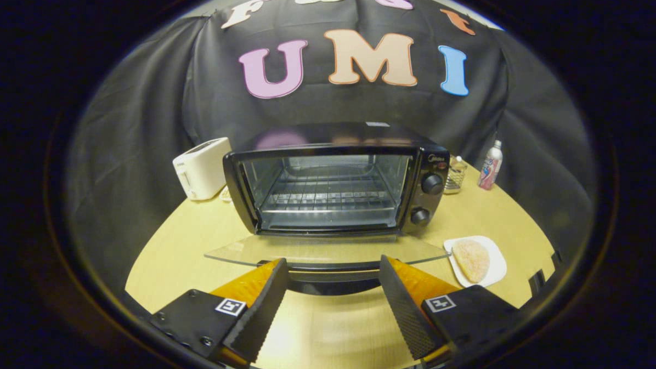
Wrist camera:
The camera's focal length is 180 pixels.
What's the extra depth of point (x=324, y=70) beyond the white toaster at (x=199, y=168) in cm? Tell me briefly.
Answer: Around 12.9 centimeters, I think.
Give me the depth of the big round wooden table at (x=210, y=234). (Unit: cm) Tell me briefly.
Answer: About 32.5 centimeters.
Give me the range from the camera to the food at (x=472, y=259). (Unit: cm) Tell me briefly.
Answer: It's roughly 21.1 centimeters from the lens.
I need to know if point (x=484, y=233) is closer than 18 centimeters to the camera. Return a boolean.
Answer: False
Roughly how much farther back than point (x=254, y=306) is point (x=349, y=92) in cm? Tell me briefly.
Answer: It's 51.8 centimeters farther away.
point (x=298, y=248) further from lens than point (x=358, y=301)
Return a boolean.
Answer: True
